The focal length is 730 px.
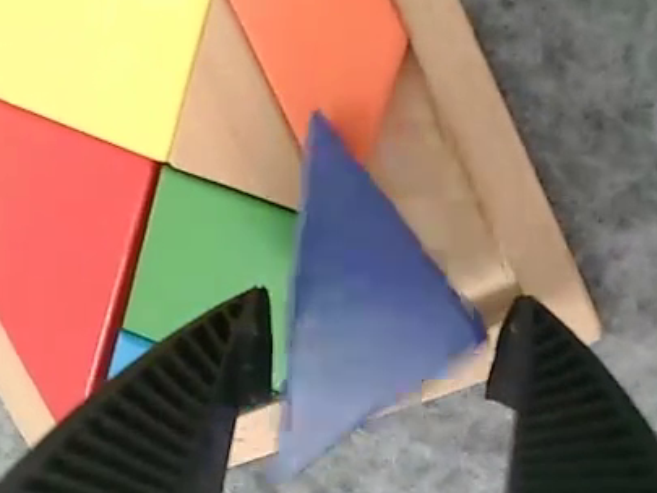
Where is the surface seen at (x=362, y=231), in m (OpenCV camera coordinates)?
(0.006, -0.003, 0.126)

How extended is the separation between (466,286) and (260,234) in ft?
0.133

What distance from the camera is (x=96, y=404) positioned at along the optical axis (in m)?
0.097

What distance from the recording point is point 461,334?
0.124 metres

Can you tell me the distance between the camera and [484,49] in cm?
12.9

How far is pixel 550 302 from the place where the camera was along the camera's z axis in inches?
5.16

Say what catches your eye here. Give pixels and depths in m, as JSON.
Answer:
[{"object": "blue triangle", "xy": [360, 297], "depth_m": 0.124}, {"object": "red triangle", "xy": [12, 214], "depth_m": 0.149}, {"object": "tray", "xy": [474, 115], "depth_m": 0.124}, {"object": "green square", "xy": [213, 253], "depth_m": 0.142}]

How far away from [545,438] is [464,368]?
0.145 ft

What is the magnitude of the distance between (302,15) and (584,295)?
0.070 meters

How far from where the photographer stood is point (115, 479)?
87mm

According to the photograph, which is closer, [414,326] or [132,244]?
[414,326]

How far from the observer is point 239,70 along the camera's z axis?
130mm

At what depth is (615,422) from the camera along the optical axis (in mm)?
97

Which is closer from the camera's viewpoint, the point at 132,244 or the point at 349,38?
the point at 349,38

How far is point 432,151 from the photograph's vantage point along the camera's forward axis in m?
0.133

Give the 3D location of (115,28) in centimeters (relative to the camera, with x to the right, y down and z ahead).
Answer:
(-3.9, -4.0, 13.2)

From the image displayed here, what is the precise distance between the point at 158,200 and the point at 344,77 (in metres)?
0.044

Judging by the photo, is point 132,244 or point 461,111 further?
point 132,244
